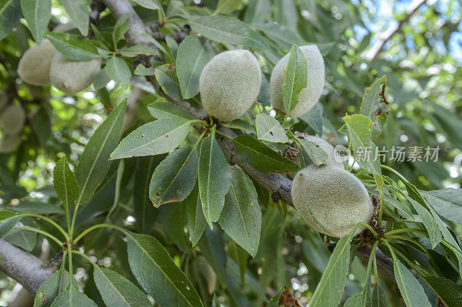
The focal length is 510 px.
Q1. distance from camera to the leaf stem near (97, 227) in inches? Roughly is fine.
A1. 11 inches.

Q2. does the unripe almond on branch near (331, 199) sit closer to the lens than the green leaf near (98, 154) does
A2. Yep.

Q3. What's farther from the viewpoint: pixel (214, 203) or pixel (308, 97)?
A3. Pixel (308, 97).

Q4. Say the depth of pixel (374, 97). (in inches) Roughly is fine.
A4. 10 inches.

